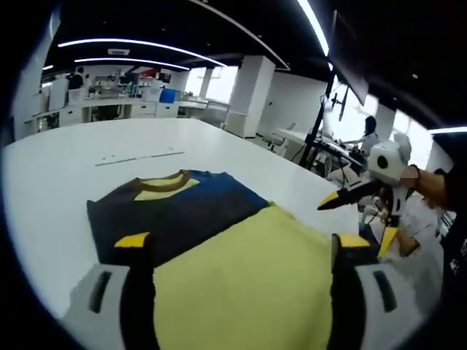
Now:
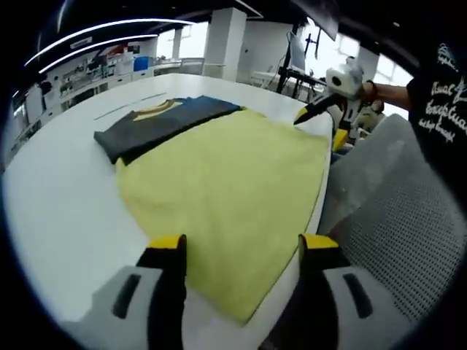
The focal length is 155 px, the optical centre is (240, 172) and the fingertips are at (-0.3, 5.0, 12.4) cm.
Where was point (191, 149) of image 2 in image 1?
[205, 285]
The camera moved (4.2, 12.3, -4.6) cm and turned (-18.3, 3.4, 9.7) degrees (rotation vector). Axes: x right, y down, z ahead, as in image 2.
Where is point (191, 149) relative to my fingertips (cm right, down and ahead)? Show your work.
Same point in image 1: (205, 285)
Lens distortion: too large to triangulate
Depth by eye ≈ 22.3 cm
Right of the camera ≈ -7.4 cm
Down from the camera ≈ -3.4 cm
Offset = (right, down, depth) - fingertips = (-7.4, -3.4, 22.3) - (-0.3, 5.0, 12.4) = (-7.1, -8.4, 9.9) cm
Between the fingers? no
